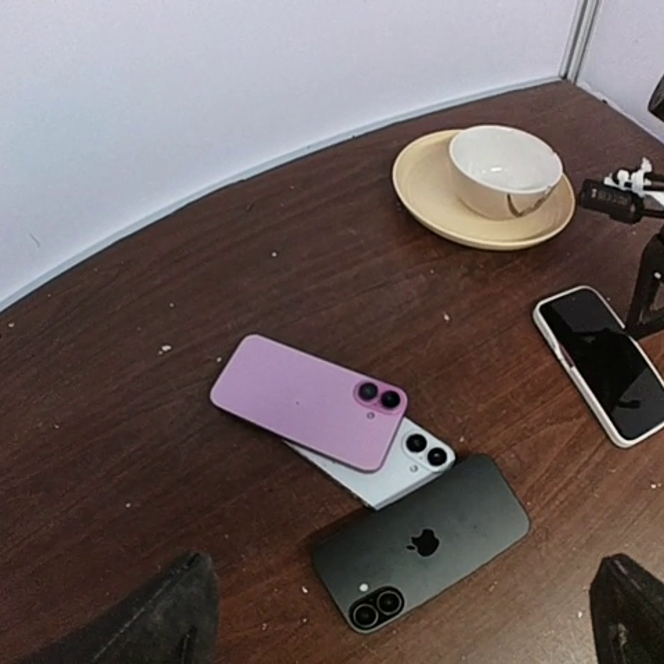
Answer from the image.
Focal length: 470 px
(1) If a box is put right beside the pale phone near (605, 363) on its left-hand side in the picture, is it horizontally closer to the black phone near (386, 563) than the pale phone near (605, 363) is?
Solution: yes
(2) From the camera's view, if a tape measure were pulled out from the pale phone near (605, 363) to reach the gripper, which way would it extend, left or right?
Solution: left
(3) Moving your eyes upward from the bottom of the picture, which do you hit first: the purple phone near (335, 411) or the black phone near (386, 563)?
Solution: the black phone
